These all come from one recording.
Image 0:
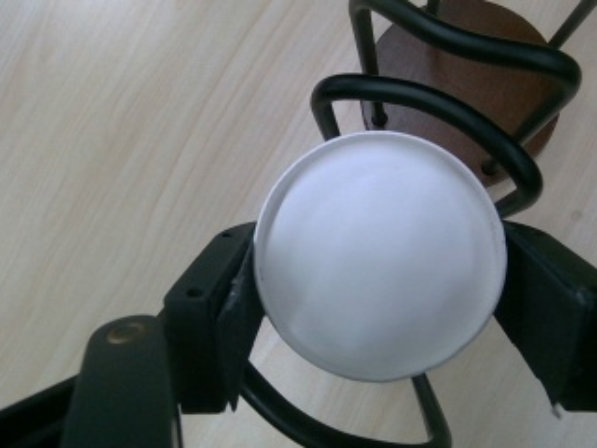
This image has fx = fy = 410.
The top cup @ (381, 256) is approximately 0.052 metres in width.
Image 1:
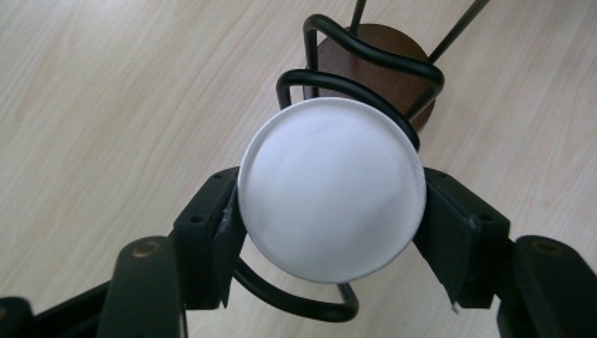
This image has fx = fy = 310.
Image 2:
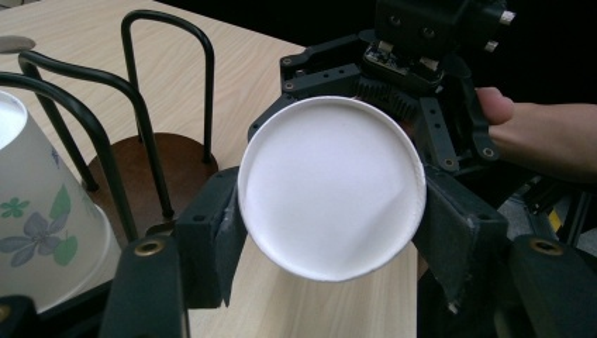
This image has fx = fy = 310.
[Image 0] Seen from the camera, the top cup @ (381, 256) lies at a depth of 0.084 metres.
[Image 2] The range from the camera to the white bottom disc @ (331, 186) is 0.087 metres.
